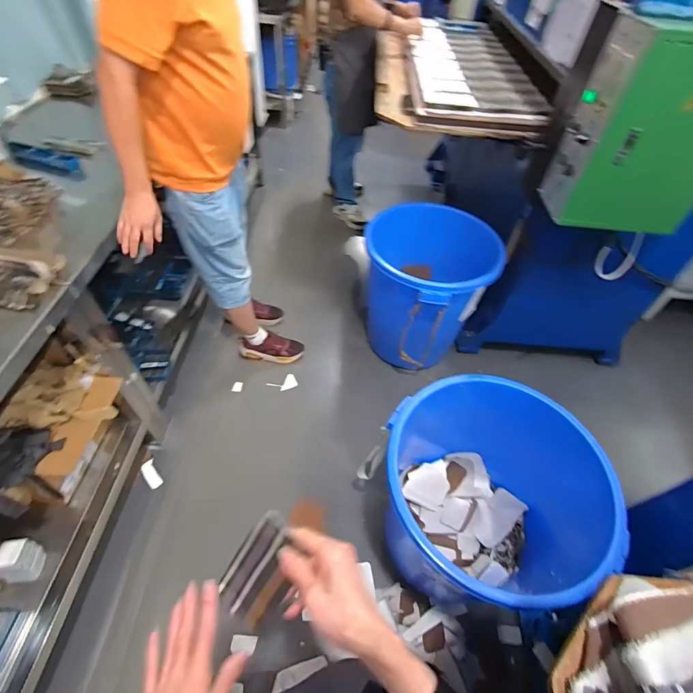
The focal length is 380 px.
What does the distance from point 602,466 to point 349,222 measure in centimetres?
192.7

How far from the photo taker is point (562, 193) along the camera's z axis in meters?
1.023

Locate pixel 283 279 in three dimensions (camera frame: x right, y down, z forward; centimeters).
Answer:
(-35.8, -37.8, 217.3)

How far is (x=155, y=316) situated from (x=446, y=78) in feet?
5.241

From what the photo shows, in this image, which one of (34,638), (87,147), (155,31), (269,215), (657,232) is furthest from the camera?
(269,215)

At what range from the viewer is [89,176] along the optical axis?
1.365m

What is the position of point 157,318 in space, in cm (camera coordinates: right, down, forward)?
(-84.3, -12.3, 170.5)

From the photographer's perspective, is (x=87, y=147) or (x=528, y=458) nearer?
(x=528, y=458)

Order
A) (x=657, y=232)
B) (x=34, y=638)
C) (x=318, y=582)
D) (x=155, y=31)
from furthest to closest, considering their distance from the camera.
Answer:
(x=657, y=232), (x=34, y=638), (x=155, y=31), (x=318, y=582)

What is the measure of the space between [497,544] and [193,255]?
1.397m

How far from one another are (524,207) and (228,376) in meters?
1.364

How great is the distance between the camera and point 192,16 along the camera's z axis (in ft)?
2.989

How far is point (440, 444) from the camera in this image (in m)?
1.452

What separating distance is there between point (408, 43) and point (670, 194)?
1.371m

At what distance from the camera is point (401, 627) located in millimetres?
1166

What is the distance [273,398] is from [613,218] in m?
1.430

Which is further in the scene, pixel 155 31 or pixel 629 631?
pixel 155 31

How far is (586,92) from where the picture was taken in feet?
3.135

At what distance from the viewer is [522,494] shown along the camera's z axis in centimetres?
120.4

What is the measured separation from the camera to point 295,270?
231.0 centimetres

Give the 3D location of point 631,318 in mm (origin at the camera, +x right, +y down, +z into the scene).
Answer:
(1065, -103, 1428)

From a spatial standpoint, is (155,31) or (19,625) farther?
(19,625)

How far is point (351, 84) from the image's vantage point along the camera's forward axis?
2.050 meters
